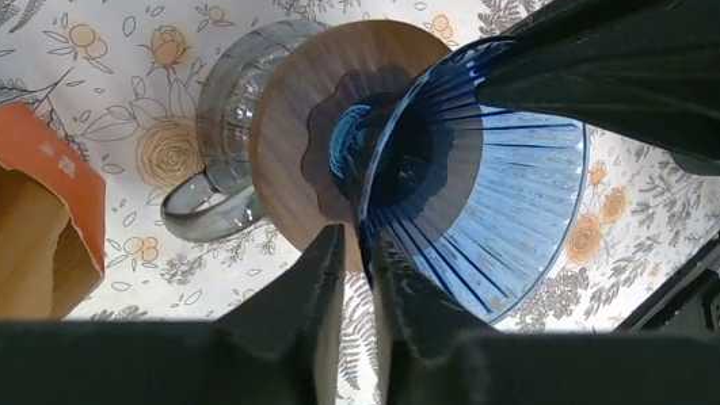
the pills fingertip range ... not in the image
orange box pixel ... 56,183
